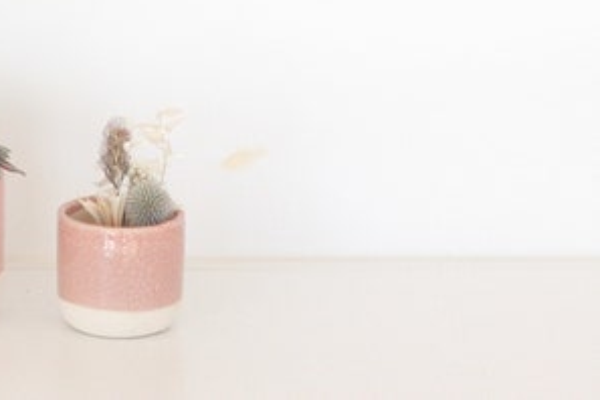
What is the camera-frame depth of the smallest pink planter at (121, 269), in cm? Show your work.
Edge pixels: (79, 200), (79, 332)
Actual size across the view ~ 8.7 cm
Apparent size = 332 - 200 = 132 px
Focal length ~ 2450 px
Distance = focal length * actual size / apparent size = 2450 * 8.7 / 132 = 161.5 cm
